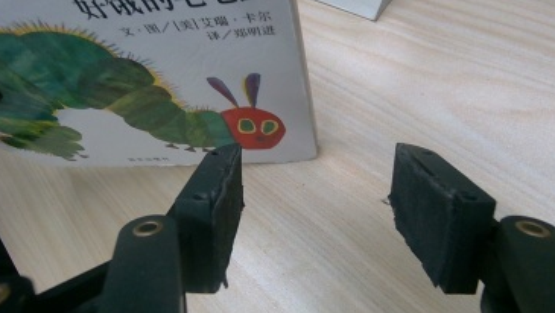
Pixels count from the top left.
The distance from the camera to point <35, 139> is 18.0 cm.
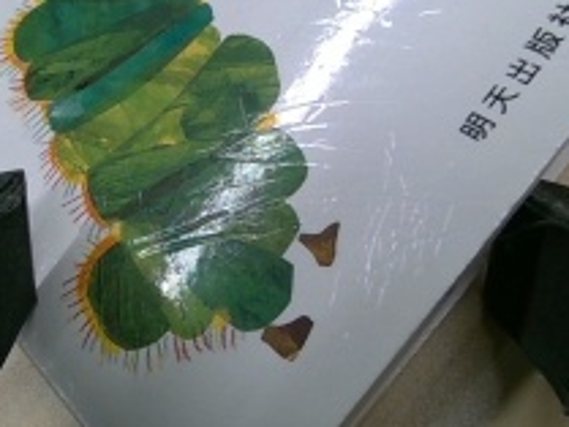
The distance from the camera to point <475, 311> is 11.1 cm.
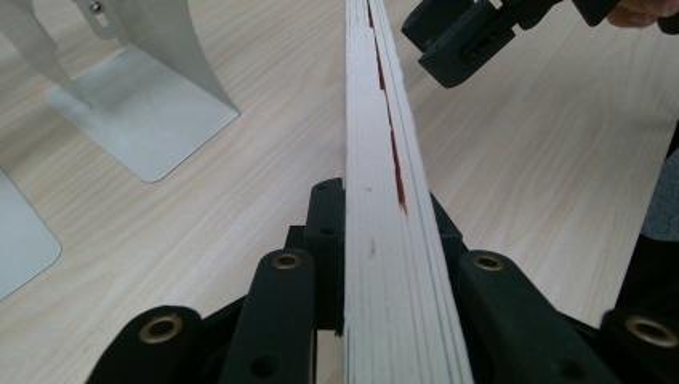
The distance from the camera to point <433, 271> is 7.3 cm.
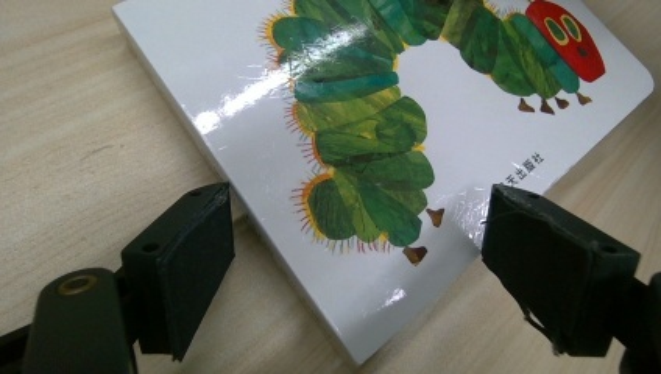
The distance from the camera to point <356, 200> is 9.5 cm.
